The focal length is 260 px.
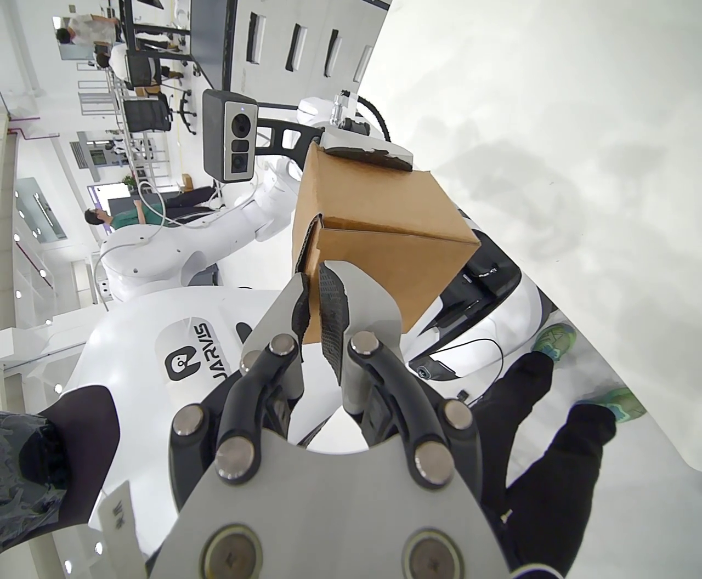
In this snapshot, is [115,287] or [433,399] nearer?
[433,399]

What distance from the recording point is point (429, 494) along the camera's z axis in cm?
5.2

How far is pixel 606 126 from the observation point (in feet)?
1.101

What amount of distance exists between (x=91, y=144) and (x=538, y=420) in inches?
286.13

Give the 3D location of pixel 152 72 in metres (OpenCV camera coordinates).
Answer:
(-2.370, -2.615, 3.059)

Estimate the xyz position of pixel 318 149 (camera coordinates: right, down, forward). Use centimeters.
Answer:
(-1.6, -8.9, 17.6)

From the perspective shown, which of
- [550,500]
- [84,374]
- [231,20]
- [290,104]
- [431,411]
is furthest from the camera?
[290,104]

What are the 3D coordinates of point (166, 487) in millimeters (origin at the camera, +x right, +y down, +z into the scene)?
(-165, 194, 234)

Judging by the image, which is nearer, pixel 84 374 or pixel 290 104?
pixel 84 374

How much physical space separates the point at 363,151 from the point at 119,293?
0.434 m

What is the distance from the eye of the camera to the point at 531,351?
43.78 inches

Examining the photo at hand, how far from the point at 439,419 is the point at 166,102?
15.176ft

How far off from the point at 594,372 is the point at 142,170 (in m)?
6.110

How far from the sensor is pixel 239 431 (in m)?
0.061

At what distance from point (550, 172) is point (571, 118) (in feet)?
0.268

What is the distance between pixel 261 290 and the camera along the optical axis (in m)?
0.405

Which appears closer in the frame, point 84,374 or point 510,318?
point 84,374

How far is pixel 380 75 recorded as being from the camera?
597mm

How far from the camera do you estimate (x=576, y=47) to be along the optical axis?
13.02 inches

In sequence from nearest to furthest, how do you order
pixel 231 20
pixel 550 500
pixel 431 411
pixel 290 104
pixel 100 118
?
pixel 431 411, pixel 550 500, pixel 231 20, pixel 290 104, pixel 100 118

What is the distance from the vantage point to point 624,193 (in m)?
0.342

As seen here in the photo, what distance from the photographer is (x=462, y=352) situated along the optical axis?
3.385ft

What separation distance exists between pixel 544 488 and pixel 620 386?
0.628 metres
